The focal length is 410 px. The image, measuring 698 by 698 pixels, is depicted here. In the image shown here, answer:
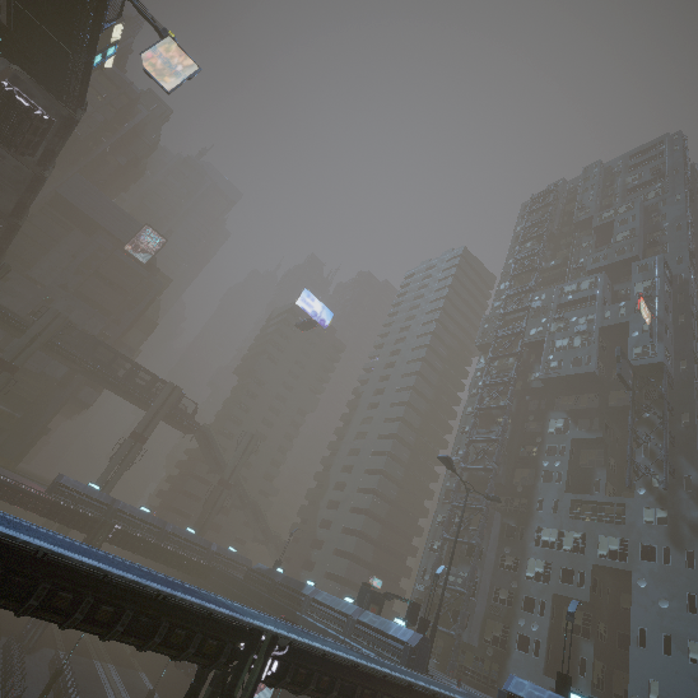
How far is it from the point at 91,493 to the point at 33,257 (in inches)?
1792

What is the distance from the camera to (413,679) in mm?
20114

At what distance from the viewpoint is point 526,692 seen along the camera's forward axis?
789 inches

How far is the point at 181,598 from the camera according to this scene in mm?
13769

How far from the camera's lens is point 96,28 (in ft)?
96.2

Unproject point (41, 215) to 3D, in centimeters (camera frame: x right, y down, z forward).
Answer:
(-5017, -2170, 7000)

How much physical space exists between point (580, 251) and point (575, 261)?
2.00m

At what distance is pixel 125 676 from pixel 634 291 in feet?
221

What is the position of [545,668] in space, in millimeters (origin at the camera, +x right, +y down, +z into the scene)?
(15841, 25597, 31312)

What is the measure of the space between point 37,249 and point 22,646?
57.5 m

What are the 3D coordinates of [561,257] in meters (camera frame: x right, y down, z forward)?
(32.21, -13.68, 60.36)

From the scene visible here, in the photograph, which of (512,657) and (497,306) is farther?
(497,306)

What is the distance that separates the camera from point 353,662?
1717 cm

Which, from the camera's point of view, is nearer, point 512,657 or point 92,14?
point 92,14

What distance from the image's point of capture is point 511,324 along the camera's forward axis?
60318mm

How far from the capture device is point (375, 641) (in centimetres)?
2762

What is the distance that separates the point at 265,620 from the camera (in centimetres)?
1745

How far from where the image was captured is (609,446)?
39723 mm

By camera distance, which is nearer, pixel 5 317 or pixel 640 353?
pixel 640 353

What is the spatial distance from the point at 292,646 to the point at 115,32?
7848cm

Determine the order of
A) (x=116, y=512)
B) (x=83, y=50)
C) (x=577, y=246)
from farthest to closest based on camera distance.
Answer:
(x=577, y=246)
(x=116, y=512)
(x=83, y=50)

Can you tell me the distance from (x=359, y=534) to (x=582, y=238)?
5393 cm

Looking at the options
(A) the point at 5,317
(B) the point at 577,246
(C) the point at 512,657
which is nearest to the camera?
(C) the point at 512,657
